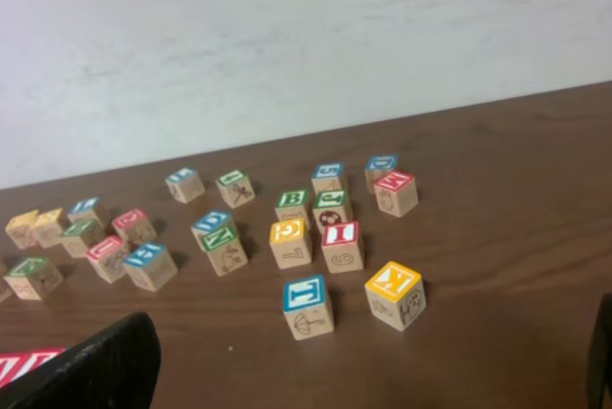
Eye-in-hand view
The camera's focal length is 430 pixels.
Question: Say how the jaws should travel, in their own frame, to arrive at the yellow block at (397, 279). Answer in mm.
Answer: Move 22 mm to the right, 115 mm down and 178 mm forward.

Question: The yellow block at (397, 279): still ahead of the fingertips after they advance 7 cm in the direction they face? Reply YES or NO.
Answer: YES.

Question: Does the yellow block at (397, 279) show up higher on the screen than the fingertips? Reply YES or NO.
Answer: YES.

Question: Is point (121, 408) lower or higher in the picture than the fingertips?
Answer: Point (121, 408) is lower in the picture.

